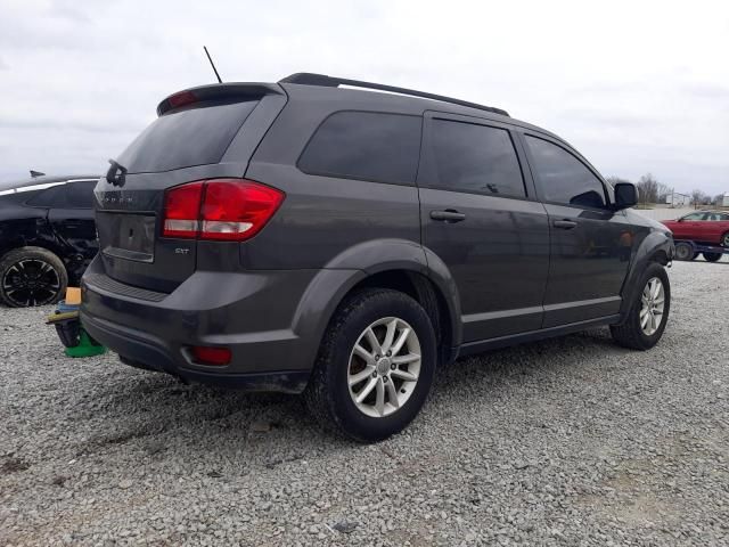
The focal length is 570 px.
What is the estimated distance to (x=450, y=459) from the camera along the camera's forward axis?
279 cm

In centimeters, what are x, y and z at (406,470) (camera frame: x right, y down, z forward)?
(19, 92, 268)

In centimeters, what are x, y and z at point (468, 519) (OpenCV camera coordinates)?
(41, 98, 229)

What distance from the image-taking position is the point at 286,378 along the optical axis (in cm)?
258

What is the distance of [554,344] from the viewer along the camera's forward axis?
5.18m

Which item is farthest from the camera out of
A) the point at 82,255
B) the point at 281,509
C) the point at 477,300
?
the point at 82,255

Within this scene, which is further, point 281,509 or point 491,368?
point 491,368

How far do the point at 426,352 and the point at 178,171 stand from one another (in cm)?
154

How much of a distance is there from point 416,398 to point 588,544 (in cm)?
113

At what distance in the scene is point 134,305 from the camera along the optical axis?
8.64ft

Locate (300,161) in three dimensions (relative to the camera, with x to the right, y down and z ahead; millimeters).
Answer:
(-296, -517, 2646)

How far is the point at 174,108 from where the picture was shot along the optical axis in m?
3.18

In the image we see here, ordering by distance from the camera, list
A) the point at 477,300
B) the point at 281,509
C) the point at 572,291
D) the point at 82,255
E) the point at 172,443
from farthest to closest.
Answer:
the point at 82,255 → the point at 572,291 → the point at 477,300 → the point at 172,443 → the point at 281,509

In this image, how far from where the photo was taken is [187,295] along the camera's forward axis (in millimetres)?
2445

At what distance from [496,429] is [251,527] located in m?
1.53

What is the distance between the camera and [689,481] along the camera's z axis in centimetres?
264

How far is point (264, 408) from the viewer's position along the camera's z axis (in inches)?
131

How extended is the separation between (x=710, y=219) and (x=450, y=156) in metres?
18.7

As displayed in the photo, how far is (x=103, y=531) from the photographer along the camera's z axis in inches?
84.0

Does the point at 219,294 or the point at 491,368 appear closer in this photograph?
the point at 219,294

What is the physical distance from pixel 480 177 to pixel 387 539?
2.18 m

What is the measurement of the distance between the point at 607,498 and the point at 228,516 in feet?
5.23

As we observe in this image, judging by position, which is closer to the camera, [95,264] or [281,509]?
[281,509]
